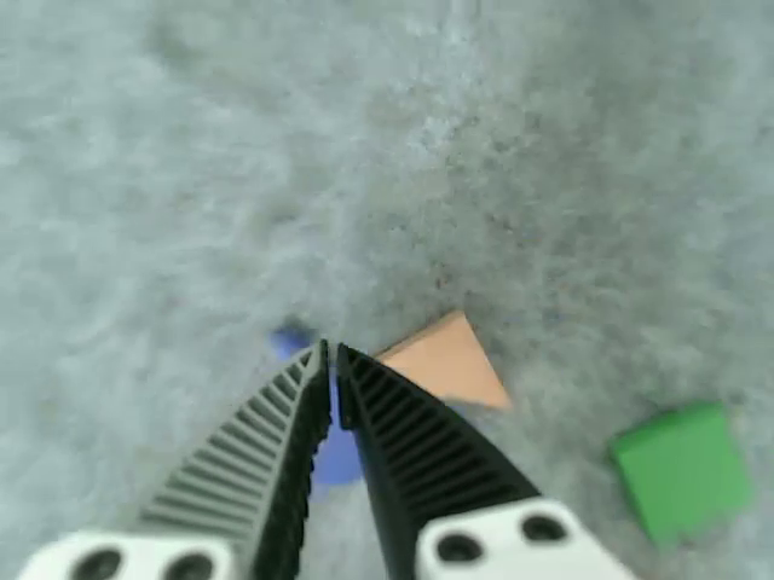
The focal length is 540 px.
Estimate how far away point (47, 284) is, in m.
0.152
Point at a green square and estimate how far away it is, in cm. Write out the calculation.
Location: (681, 465)
Endpoints: (662, 417), (706, 523)
Span in the image = sqrt((706 - 662)^2 + (523 - 417)^2) = 115 px
Real span ≈ 3.5 cm
Depth = focal length * real span / span in the image = 540 * 3.5 / 115 = 16.4 cm
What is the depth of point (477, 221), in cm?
16.0
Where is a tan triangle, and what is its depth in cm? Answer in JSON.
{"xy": [444, 359], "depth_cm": 15.8}
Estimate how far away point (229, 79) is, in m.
0.149
